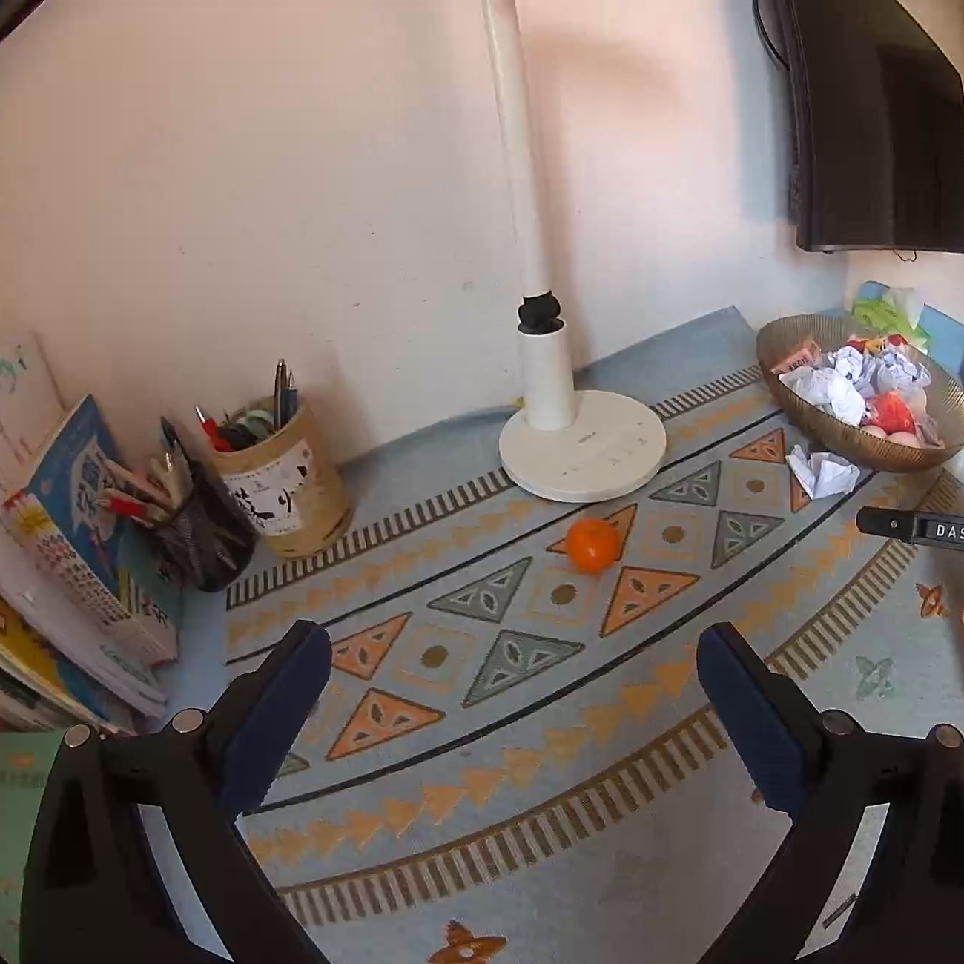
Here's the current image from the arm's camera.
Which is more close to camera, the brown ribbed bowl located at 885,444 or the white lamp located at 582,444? The brown ribbed bowl, by the look of it.
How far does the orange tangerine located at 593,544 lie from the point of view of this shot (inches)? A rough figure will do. Approximately 12 in.
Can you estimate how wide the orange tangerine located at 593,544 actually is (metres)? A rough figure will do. Close to 0.04 m.
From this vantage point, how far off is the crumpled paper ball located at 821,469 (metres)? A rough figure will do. I'd say 0.32 m.
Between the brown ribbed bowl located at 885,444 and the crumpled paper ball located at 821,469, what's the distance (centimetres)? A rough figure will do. ~6 cm
